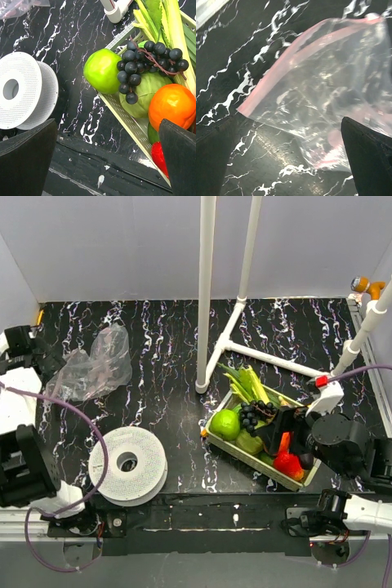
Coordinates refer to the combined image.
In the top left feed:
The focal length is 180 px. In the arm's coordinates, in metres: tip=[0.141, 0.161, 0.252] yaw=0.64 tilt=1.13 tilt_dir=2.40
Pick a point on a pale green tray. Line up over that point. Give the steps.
Pale green tray: pixel (128, 124)
Spot straight below the gripper: (147, 131)
Offset right in the picture ≈ -0.029 m
Offset up in the picture ≈ 0.011 m
Picture right, in the arm's axes = (cos(yaw), sin(yaw)) = (cos(0.64), sin(0.64)) = (0.802, 0.597)
Picture up, in the arm's axes = (-sin(yaw), cos(yaw)) = (-0.597, 0.802)
Move = offset right × picture right + offset up × picture up = -0.029 × (0.802, 0.597) + 0.011 × (-0.597, 0.802) = (-0.030, -0.008) m
Goal = tip + move = (0.141, 0.161) + (-0.030, -0.008) = (0.111, 0.153) m
Distance to move = √((-0.030)² + (-0.008)²) = 0.031 m
Already lined up (within 0.02 m)? 0.031 ≥ 0.02, so no
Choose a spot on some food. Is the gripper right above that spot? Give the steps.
Food: pixel (173, 106)
Spot straight below the gripper: (147, 131)
Offset right in the picture ≈ 0.051 m
Offset up in the picture ≈ 0.030 m
Picture right, in the arm's axes = (cos(yaw), sin(yaw)) = (cos(0.64), sin(0.64)) = (0.802, 0.597)
Picture up, in the arm's axes = (-sin(yaw), cos(yaw)) = (-0.597, 0.802)
Move = offset right × picture right + offset up × picture up = 0.051 × (0.802, 0.597) + 0.030 × (-0.597, 0.802) = (0.023, 0.055) m
Goal = tip + move = (0.141, 0.161) + (0.023, 0.055) = (0.164, 0.216) m
Distance to move = √(0.023² + 0.055²) = 0.060 m
Lined up (within 0.02 m)? 0.060 ≥ 0.02, so no
